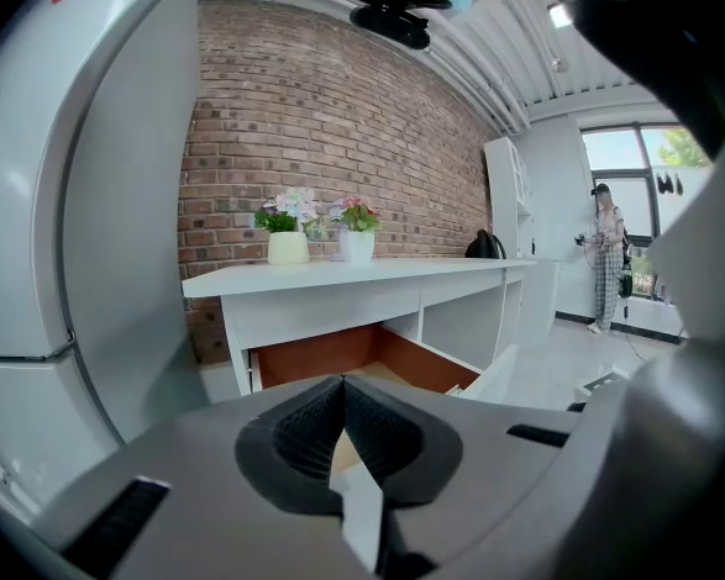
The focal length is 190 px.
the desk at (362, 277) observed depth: 19.8 cm
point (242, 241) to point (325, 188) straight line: 42.2 cm
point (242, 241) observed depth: 61.3 cm
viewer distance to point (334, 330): 25.4 cm
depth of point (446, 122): 118.1 cm
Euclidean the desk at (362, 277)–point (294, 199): 33.4 cm
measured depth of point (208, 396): 57.7 cm
